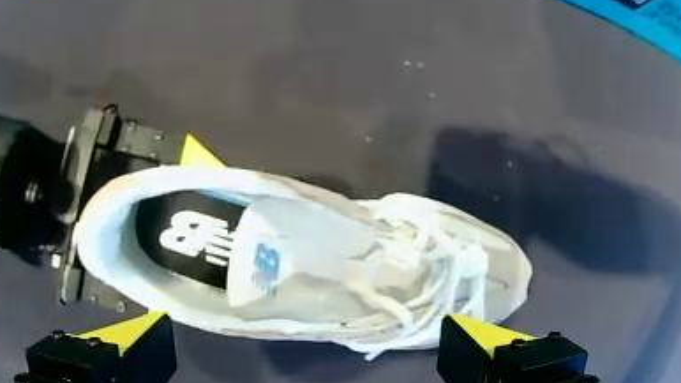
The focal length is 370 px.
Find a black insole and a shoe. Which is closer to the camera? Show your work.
Black insole: pixel (184, 230), depth ≈ 22.0 cm
Shoe: pixel (246, 253), depth ≈ 17.8 cm
Comparison: 17.8 < 22.0
Closer: shoe
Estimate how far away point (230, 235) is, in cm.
22.3
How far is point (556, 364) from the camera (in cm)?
6.6
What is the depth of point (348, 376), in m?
0.260
